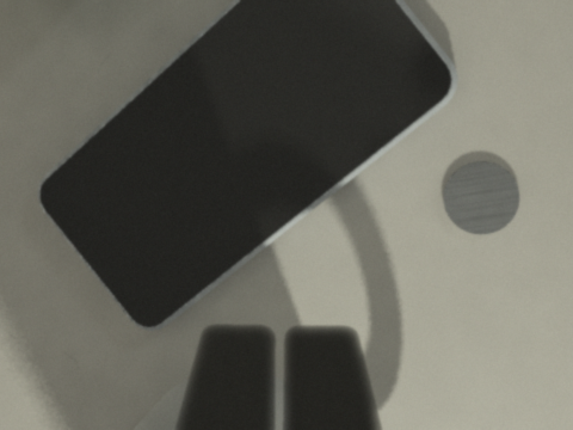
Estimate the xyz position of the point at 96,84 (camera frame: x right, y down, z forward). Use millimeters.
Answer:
(-72, -49, 292)

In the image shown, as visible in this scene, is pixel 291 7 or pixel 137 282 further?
pixel 137 282

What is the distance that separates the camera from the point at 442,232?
27.4 cm

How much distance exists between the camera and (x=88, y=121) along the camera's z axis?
0.296m

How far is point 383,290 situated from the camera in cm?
28.2

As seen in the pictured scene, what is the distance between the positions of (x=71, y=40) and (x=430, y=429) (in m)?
0.198

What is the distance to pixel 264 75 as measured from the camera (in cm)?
26.9

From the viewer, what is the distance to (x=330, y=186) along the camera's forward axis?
0.890 feet

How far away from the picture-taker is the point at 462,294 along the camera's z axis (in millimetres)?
276

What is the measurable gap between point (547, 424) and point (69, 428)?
0.621 ft

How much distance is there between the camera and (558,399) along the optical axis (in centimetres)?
27.6

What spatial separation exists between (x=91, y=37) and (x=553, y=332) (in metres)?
0.199

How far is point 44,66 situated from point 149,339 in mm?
113

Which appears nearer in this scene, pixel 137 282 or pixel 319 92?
pixel 319 92

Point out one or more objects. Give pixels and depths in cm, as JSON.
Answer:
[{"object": "phone", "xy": [240, 143], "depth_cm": 27.6}, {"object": "coin", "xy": [481, 197], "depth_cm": 26.7}]

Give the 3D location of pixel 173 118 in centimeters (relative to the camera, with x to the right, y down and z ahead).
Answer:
(-4.1, -3.5, 27.9)

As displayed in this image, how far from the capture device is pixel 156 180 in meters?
0.285
